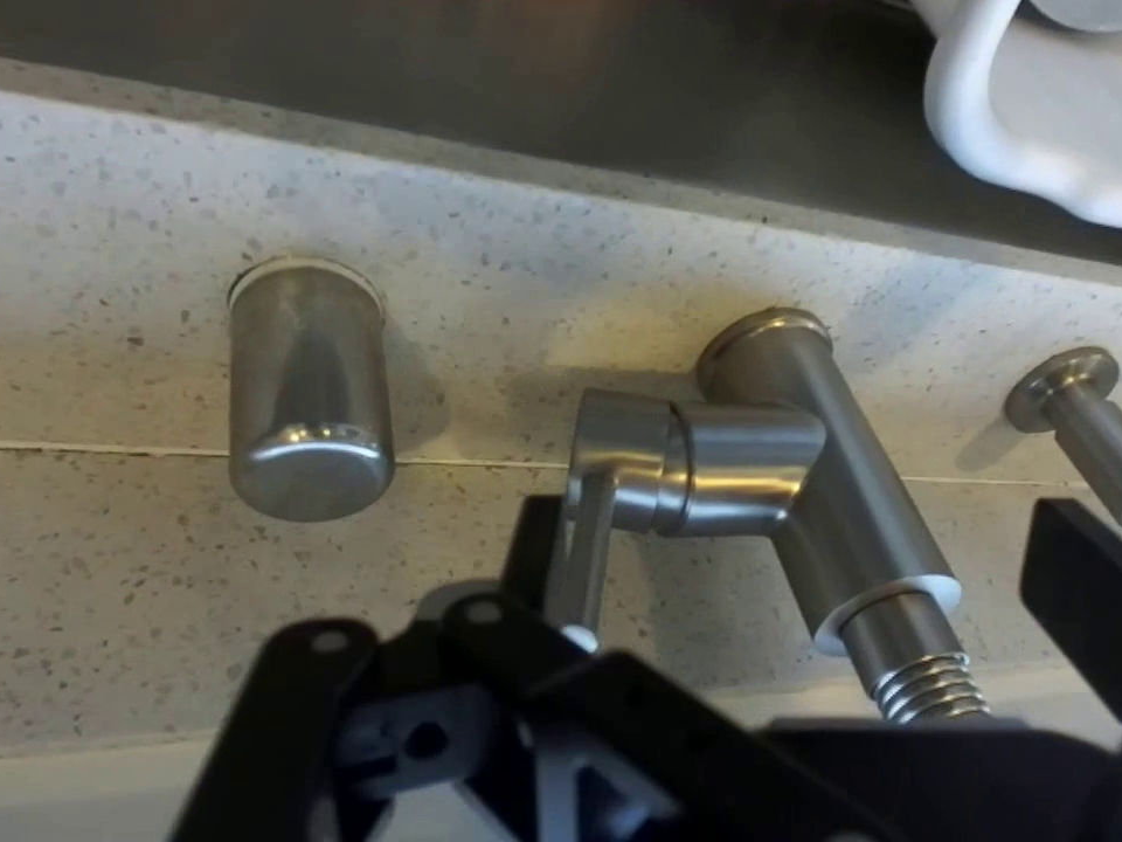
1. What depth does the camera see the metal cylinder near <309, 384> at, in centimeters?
Its depth is about 22.8 cm.
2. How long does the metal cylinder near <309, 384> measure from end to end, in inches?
My estimate is 3.0 in.
